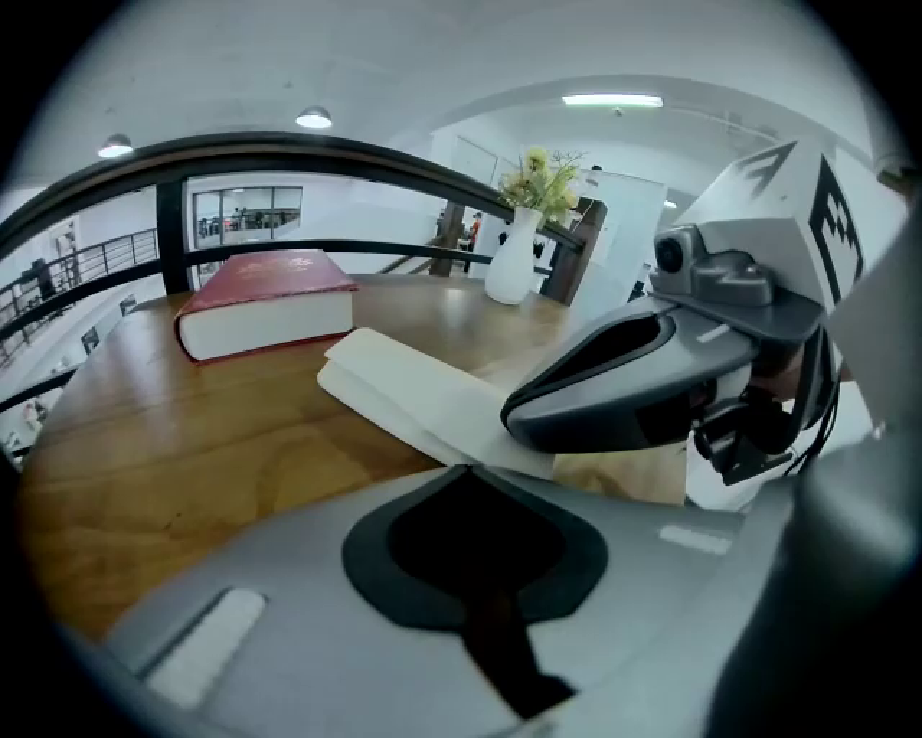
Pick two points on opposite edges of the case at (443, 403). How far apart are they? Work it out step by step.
Physical span ~ 5.7 cm
Edges: (423, 451), (459, 369)
Apparent span = sqrt((459 - 423)**2 + (451 - 369)**2) = 90 px
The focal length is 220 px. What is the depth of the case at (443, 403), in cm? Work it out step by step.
Depth = focal length * physical span / apparent span = 220 * 5.7 / 90 = 13.9 cm
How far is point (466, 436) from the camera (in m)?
0.12
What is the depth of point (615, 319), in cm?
9.8
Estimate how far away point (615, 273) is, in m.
2.42
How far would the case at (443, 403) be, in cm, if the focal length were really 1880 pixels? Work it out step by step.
Depth = focal length * physical span / apparent span = 1880 * 5.7 / 90 = 119.1 cm
